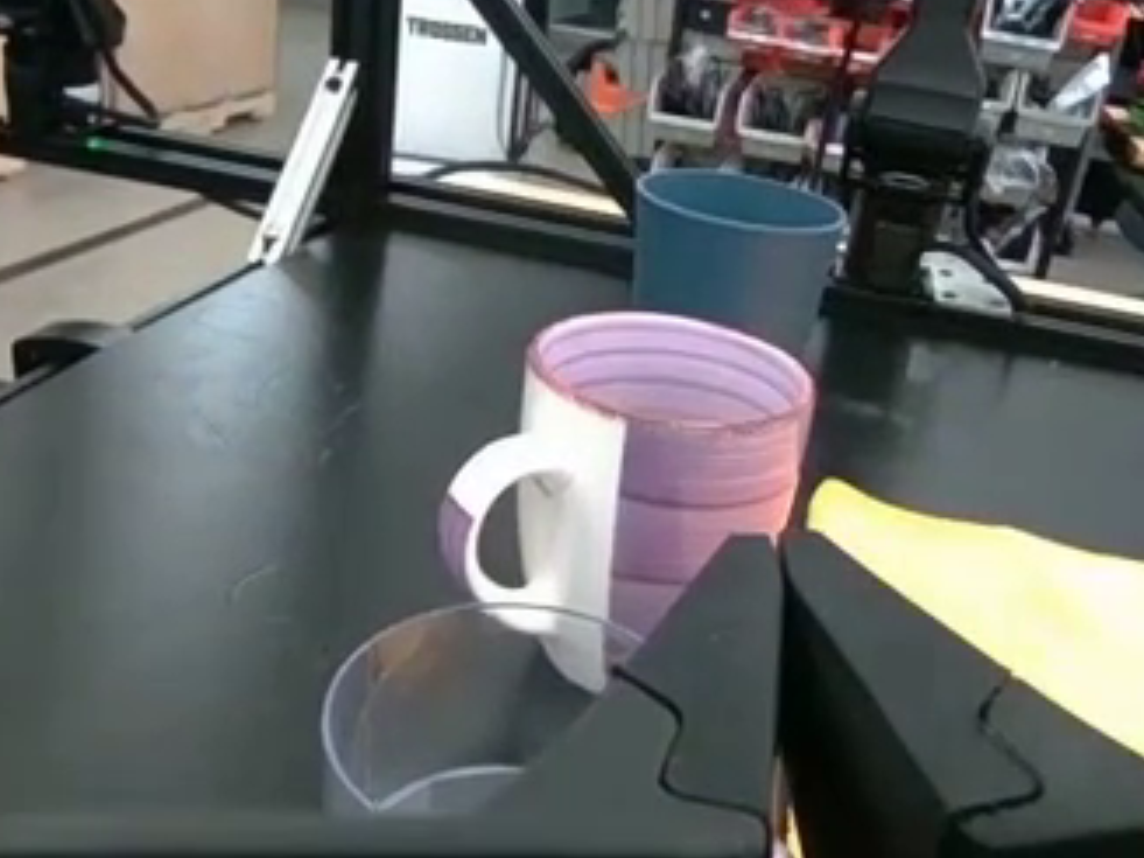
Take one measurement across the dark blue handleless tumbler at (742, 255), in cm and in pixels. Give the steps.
Real size ≈ 7.7 cm
Edges: (638, 224), (822, 279)
Size in the image = sqrt((822 - 638)^2 + (279 - 224)^2) = 192 px
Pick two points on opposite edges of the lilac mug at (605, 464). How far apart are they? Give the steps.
Real size ≈ 8.8 cm
Edges: (499, 441), (790, 504)
Size in the image = sqrt((790 - 499)^2 + (504 - 441)^2) = 298 px
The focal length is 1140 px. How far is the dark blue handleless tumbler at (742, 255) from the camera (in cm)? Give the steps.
Depth = focal length * real size / size in the image = 1140 * 7.7 / 192 = 45.7 cm
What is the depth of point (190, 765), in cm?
30.2
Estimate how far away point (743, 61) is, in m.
2.432
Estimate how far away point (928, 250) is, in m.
0.735
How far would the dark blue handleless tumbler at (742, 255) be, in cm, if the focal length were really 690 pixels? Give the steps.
Depth = focal length * real size / size in the image = 690 * 7.7 / 192 = 27.7 cm
